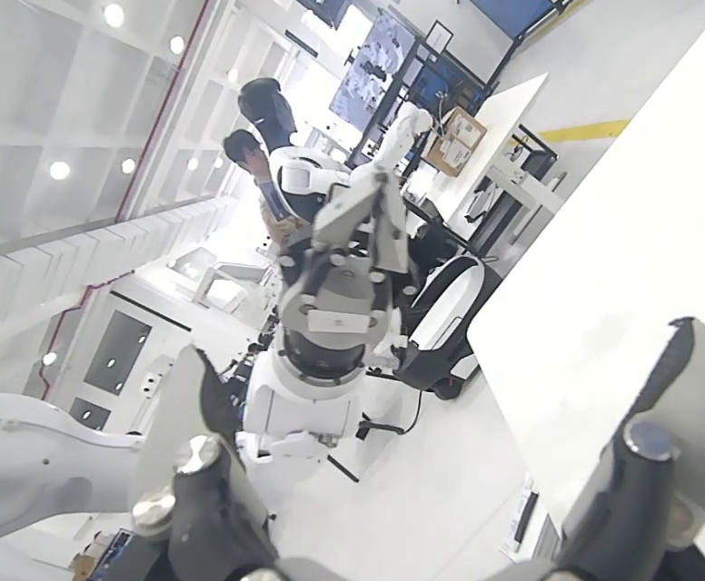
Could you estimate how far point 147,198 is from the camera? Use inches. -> Depth: 252.8 in.
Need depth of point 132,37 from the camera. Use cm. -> About 526.9 cm from the camera.
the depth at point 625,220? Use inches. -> Somewhere near 16.4 in.
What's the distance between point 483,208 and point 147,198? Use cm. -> About 502.2 cm apart.
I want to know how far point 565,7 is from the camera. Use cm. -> Its depth is about 394.7 cm.
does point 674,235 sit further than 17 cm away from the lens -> yes
